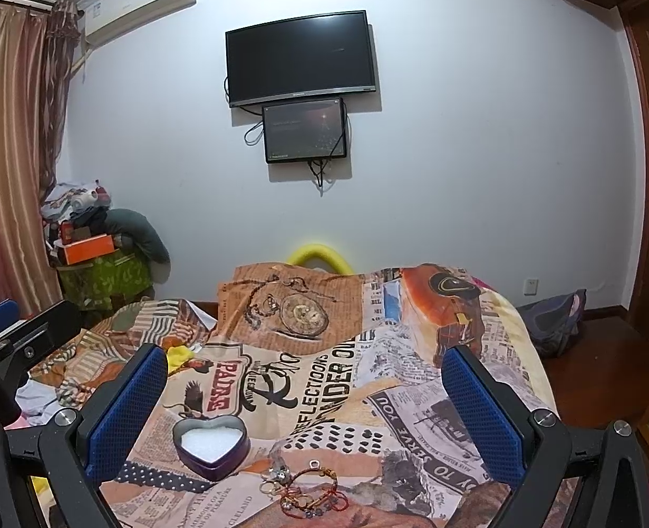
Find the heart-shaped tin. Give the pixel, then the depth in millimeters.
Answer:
(211, 443), 364 millimeters

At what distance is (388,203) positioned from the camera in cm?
157.6

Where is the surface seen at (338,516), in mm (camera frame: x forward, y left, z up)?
(239, -18, -236)

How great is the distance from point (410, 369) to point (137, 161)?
6.198 ft

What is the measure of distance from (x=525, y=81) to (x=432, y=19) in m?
0.583

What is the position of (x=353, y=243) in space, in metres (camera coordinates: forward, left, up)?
(1.659, -0.148, 0.106)

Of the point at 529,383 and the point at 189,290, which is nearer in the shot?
the point at 529,383

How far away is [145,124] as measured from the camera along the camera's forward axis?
5.239ft

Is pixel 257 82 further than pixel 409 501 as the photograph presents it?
Yes

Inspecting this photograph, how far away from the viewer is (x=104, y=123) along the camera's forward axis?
5.316ft

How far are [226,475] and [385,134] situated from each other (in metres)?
1.506

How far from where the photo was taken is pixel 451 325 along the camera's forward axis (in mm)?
754

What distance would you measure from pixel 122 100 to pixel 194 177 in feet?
2.525

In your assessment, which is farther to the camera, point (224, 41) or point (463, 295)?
point (224, 41)

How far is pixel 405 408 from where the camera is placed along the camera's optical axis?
0.412m

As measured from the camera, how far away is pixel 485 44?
124.7 centimetres

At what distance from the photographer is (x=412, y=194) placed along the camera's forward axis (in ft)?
5.069

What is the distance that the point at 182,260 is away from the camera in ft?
5.958
